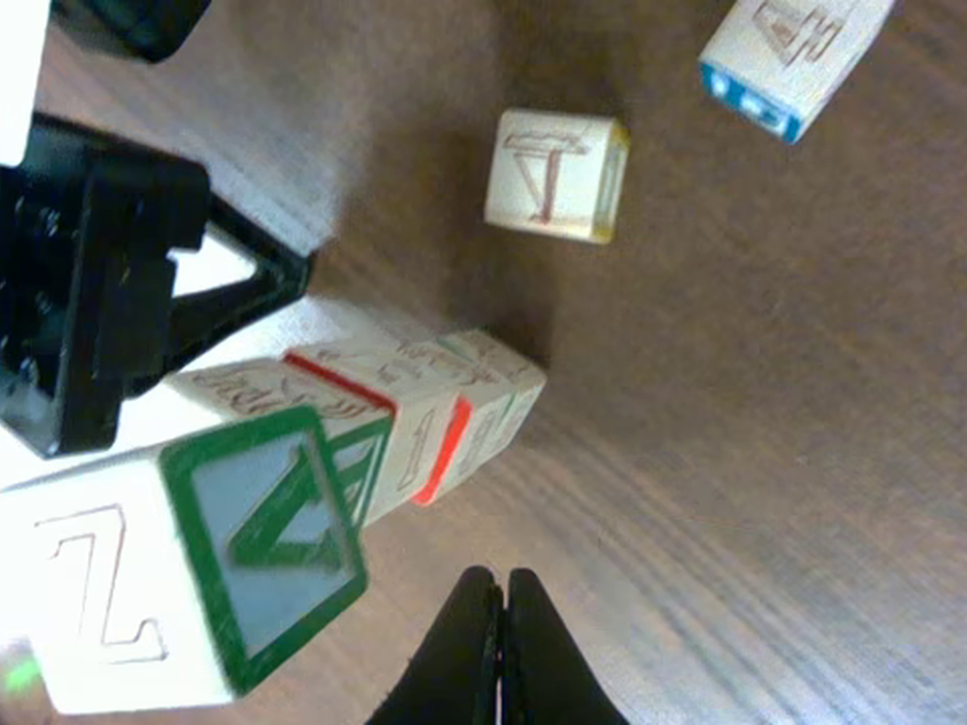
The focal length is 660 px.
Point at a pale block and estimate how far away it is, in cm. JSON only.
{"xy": [563, 152], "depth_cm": 17.1}
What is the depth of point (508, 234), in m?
0.210
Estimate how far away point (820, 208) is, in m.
0.178
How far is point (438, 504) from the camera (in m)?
0.231
